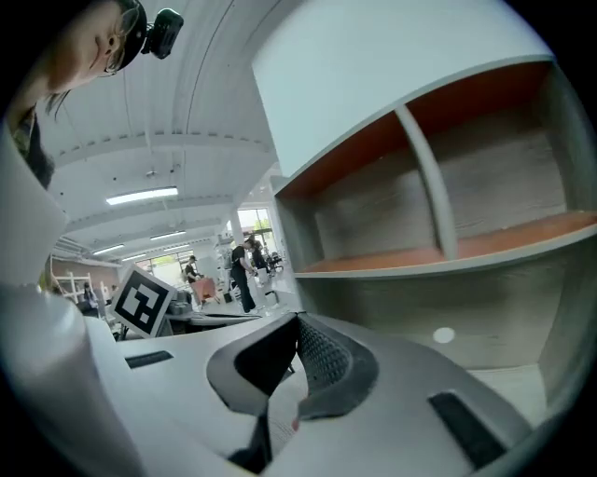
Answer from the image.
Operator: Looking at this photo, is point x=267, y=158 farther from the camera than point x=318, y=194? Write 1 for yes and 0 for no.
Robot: 1
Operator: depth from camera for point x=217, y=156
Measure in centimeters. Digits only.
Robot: 188.4
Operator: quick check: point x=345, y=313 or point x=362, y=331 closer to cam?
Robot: point x=362, y=331
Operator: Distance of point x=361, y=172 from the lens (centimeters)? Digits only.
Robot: 29.8
